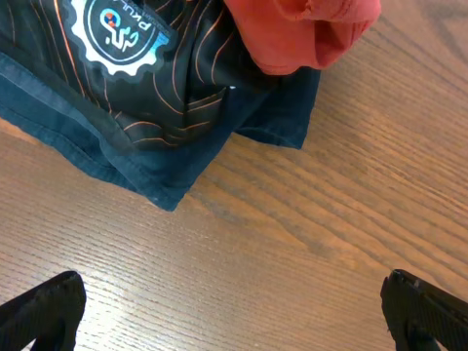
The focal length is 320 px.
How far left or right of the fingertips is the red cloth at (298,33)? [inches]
1.3 inches right.
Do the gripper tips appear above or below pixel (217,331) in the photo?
Above.
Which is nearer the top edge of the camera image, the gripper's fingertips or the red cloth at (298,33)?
The red cloth at (298,33).
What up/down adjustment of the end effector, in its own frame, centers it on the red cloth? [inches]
2.6 inches up.
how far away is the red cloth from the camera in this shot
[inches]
About 6.2 inches.
